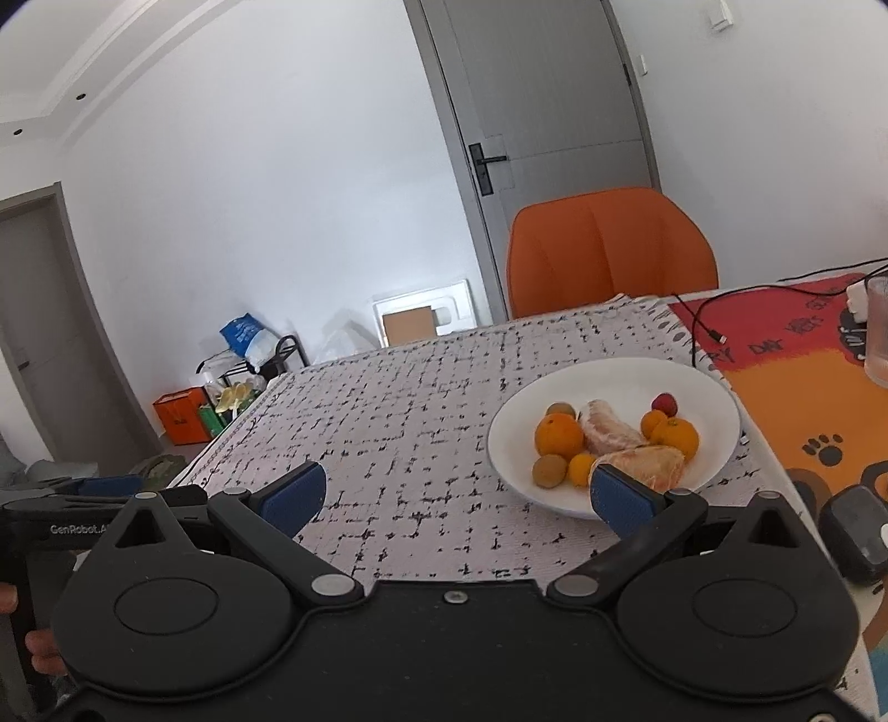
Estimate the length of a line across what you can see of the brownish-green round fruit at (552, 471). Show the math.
Actual size ≈ 2.6 cm
Edge pixels: (531, 471), (566, 471)
Size in pixels = 566 - 531 = 35 px
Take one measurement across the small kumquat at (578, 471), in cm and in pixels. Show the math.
Actual size ≈ 2.7 cm
Edge pixels: (574, 487), (584, 452)
Size in pixels = √((584 - 574)² + (487 - 452)²) = 36 px
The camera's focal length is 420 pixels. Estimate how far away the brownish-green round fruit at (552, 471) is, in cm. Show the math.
Distance from the camera = focal length × actual size / size in pixels = 420 × 2.6 / 35 = 31.2 cm
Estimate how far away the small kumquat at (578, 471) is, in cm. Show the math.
Distance from the camera = focal length × actual size / size in pixels = 420 × 2.7 / 36 = 31.5 cm
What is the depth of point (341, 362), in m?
0.71
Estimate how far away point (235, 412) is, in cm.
179.5
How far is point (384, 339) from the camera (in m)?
1.97
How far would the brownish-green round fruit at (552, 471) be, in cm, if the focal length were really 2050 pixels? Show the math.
Distance from the camera = focal length × actual size / size in pixels = 2050 × 2.6 / 35 = 152.3 cm
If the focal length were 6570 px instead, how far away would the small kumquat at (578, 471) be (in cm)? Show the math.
Distance from the camera = focal length × actual size / size in pixels = 6570 × 2.7 / 36 = 492.8 cm
